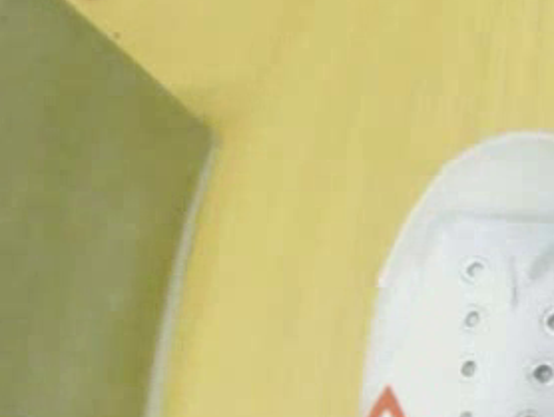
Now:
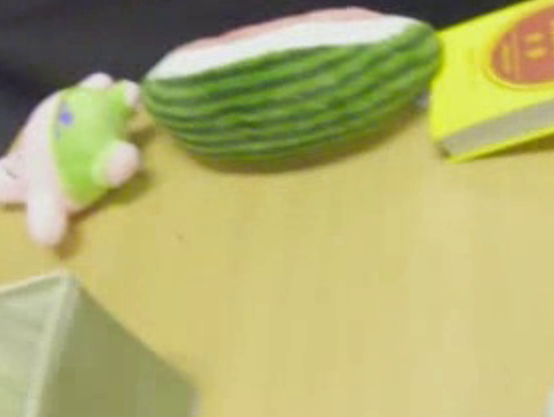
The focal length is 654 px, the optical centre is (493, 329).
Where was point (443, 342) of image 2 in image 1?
out of view
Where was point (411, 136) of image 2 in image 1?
out of view
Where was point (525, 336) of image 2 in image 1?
out of view
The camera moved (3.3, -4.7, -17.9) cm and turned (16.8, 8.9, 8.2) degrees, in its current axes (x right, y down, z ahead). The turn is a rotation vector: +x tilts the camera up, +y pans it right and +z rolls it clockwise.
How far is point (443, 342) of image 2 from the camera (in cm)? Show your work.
Same point in image 1: out of view, so can't triangulate
Depth by eye ~ 46.9 cm
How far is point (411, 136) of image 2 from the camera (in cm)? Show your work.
Same point in image 1: out of view, so can't triangulate
Depth by eye ~ 59.4 cm
